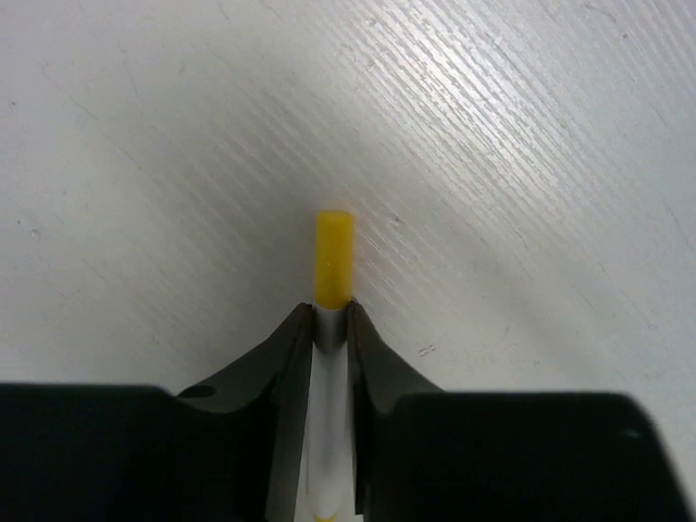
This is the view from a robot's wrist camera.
What is the distance between point <232, 208> and point <25, 278>, measured point to point (centimeters)? Reply in plain English.
Answer:
Going straight from point <232, 208> to point <25, 278> covers 8.2 cm.
What is the direct line distance between point <44, 233> and point <639, 164> (centimeters)? Reply in plain English.
Answer:
The segment joining point <44, 233> and point <639, 164> has a length of 19.8 cm.
How much distance separates the camera from point <232, 208> (centimeters)? Reply in plain English.
Answer:
The depth at point <232, 208> is 14.1 cm.
Using depth, how far is point <8, 169> from point <125, 265> (centimeters)? Reply in plain English.
Answer:
From point <8, 169> to point <125, 265> it is 4.8 cm.
Depth to point <8, 169>, please. I need it in centimeters. Reply in plain English.
Answer:
Point <8, 169> is at a depth of 14.0 cm.
what is distance of point <44, 233> to the camera
I need it in centimeters. Reply in plain English.
Answer:
The range from the camera to point <44, 233> is 14.6 cm.
